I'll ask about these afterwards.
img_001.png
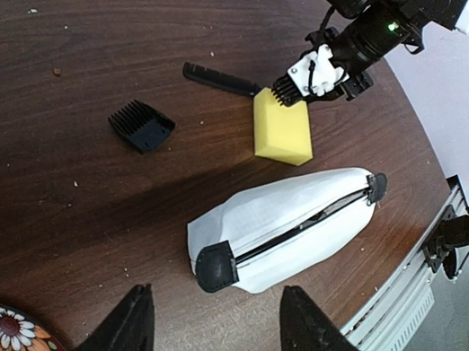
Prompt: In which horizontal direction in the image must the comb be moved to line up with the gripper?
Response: Right

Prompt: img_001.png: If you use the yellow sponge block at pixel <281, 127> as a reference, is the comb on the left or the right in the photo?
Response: Left

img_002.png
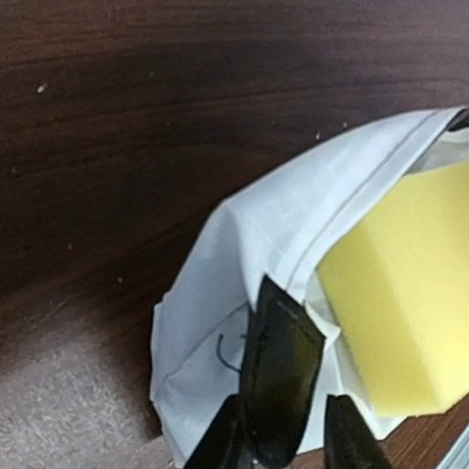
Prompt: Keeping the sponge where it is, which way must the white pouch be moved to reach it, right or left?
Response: Right

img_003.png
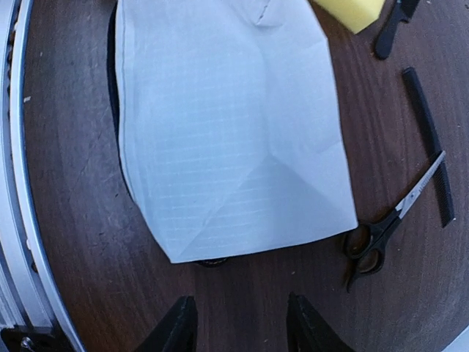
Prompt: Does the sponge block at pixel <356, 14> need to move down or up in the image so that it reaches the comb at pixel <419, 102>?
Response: Down

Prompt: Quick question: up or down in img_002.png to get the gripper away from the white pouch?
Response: Down

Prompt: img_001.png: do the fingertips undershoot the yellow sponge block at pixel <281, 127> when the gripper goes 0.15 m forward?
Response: Yes

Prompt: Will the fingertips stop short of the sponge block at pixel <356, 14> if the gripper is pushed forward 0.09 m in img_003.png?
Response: Yes

